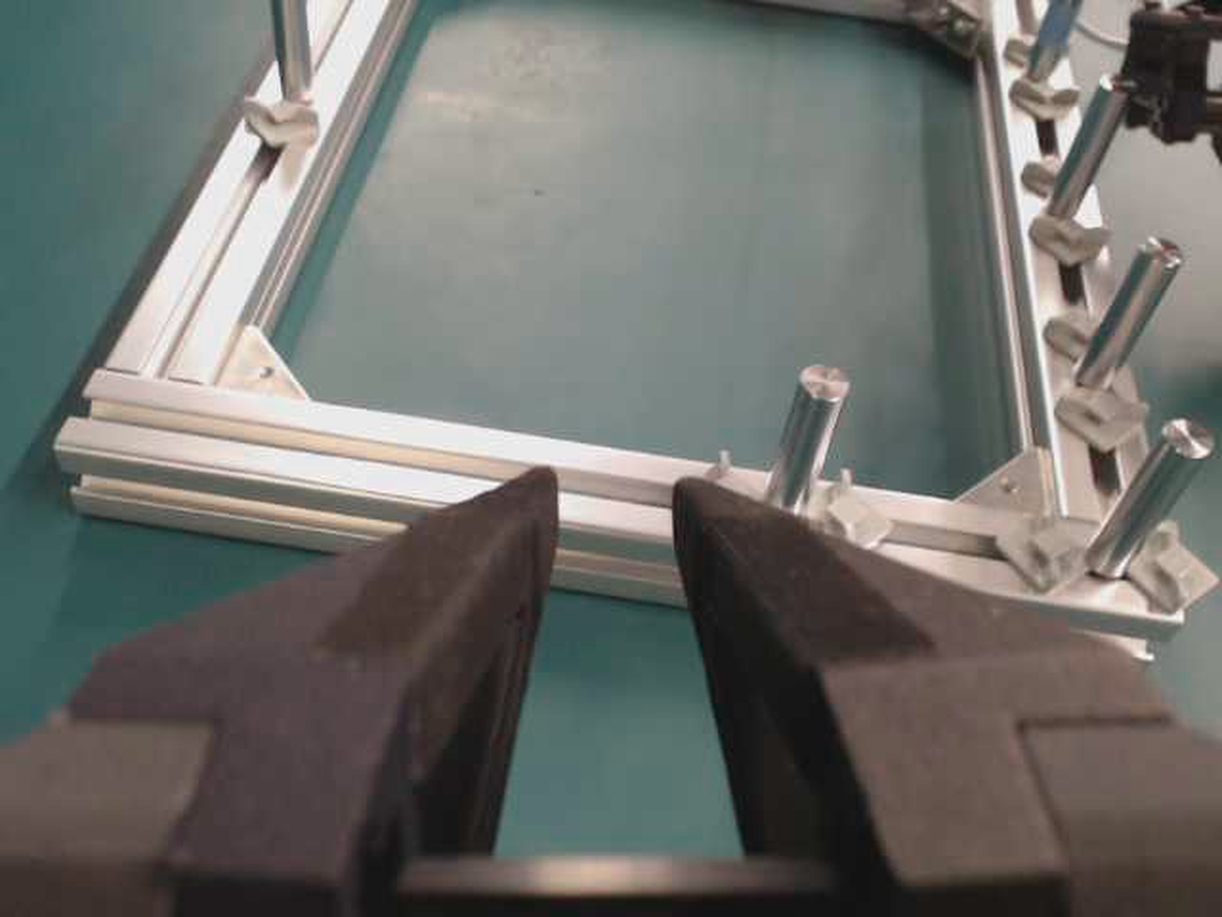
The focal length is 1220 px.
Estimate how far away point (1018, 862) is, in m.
0.06
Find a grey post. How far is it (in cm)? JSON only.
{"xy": [1186, 440], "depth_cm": 28.2}
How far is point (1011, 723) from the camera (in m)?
0.07
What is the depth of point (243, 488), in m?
0.32
